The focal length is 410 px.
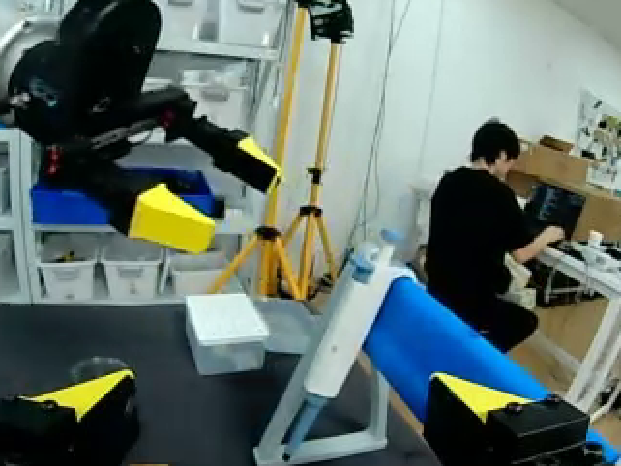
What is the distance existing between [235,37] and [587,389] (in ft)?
7.403

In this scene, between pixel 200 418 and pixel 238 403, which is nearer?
pixel 200 418

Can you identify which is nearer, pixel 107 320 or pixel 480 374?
pixel 480 374

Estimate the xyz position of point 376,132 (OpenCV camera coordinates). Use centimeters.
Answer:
(43.7, -66.1, 261.6)

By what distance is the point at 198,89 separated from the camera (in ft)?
5.367

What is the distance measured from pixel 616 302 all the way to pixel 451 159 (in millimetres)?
1858

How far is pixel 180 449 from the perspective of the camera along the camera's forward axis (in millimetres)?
412

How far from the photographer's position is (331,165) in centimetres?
256.8

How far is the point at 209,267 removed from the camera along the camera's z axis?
7.075 feet

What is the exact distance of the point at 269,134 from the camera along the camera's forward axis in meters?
1.838

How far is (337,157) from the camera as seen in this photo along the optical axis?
2566 mm

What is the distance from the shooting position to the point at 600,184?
3.783 m

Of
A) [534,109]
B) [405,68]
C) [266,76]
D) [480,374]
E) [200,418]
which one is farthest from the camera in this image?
[534,109]

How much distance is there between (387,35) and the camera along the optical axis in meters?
2.416

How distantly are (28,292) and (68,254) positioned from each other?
0.326 m

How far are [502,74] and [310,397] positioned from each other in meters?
3.303

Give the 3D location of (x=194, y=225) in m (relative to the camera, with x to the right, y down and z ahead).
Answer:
(-0.056, -0.004, 0.190)

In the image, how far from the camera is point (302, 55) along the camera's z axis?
2.264 m

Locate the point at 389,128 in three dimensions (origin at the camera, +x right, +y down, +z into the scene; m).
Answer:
(0.535, -0.698, 2.644)

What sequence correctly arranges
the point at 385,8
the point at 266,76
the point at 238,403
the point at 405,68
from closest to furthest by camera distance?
1. the point at 238,403
2. the point at 266,76
3. the point at 385,8
4. the point at 405,68

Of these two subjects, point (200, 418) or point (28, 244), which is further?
point (28, 244)

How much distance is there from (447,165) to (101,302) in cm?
249.5

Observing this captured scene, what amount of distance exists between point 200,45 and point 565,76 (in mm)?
3402
